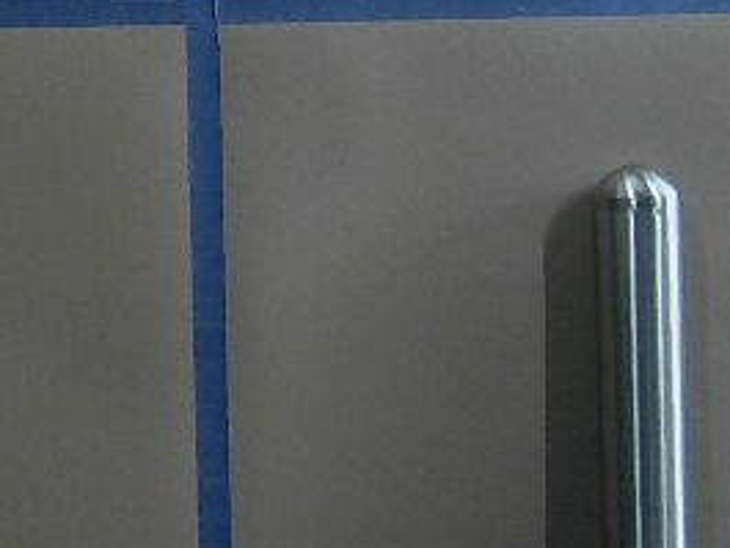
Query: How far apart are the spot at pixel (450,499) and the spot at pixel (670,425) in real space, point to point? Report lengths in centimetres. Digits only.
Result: 6.7
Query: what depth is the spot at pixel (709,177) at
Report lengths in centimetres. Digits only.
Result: 38.8
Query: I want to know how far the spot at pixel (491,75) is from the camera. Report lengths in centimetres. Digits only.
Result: 37.6
